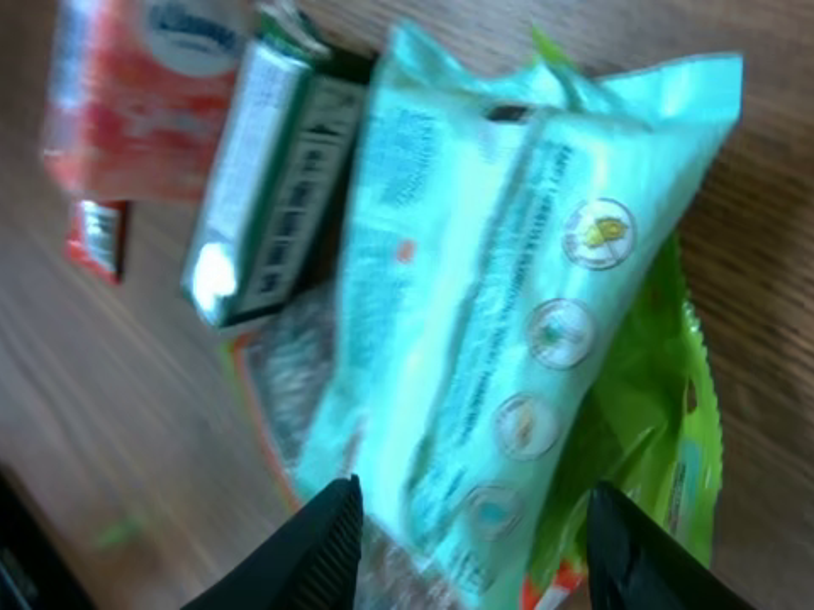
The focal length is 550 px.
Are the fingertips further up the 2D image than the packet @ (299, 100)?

No

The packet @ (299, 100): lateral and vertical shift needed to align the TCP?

Left by 4.8 cm; up by 5.9 cm

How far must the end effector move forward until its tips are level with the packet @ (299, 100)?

8.6 cm

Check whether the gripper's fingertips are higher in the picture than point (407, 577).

Yes

